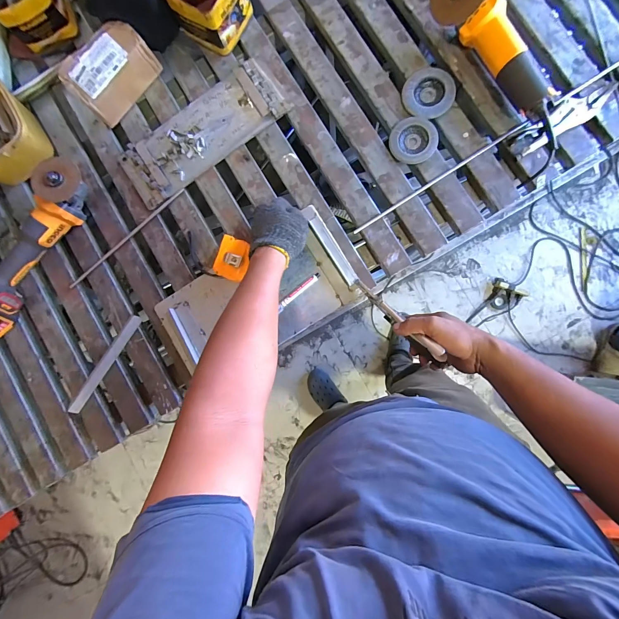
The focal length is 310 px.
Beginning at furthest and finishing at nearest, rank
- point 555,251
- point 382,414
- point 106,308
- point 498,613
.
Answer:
point 555,251 → point 106,308 → point 382,414 → point 498,613

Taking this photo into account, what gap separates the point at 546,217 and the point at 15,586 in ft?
9.809

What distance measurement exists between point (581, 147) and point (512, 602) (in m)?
0.684

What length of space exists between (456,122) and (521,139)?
11.7cm

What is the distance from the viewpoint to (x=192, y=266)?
61.6 centimetres

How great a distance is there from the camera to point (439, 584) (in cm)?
22.3

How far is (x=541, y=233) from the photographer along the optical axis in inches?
52.67

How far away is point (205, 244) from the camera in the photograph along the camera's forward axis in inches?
24.18

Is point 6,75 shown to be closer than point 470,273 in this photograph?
Yes

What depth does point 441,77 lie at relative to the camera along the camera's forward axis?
0.559 meters

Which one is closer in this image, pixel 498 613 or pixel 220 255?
pixel 498 613

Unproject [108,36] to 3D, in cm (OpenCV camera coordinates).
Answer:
(-36.7, -49.9, 56.0)

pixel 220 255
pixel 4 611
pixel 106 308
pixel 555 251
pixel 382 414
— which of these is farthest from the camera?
pixel 4 611

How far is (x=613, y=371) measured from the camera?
4.042 feet

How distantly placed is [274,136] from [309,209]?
16.6 centimetres

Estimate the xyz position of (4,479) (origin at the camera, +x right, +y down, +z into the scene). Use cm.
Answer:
(-63.2, 35.3, 63.5)

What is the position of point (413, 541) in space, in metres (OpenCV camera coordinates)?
(0.086, 0.193, 0.255)

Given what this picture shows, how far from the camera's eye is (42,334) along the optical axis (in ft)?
2.113

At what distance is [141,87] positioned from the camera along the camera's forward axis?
0.614m

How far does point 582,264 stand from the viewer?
4.320ft

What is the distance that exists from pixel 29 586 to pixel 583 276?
296.8 centimetres

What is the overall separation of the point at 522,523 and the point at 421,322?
26.0 centimetres

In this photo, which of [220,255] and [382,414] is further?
[220,255]
